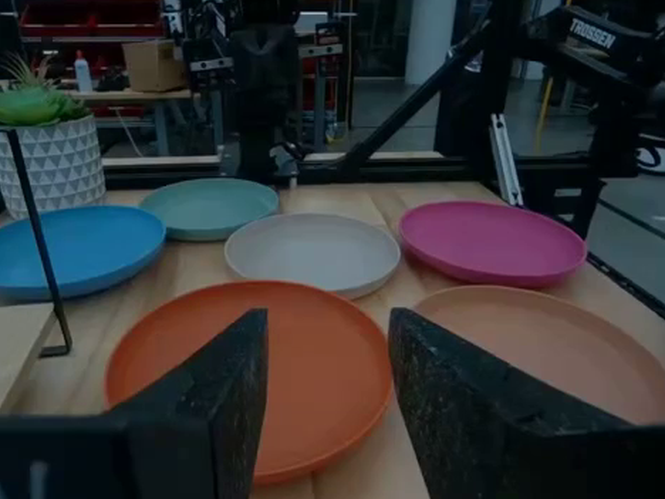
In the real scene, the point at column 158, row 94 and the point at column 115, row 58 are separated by 130cm, point to point.
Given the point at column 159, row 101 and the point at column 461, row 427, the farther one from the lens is the point at column 159, row 101.
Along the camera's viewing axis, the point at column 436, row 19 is 496cm out.
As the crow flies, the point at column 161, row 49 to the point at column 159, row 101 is 26cm.
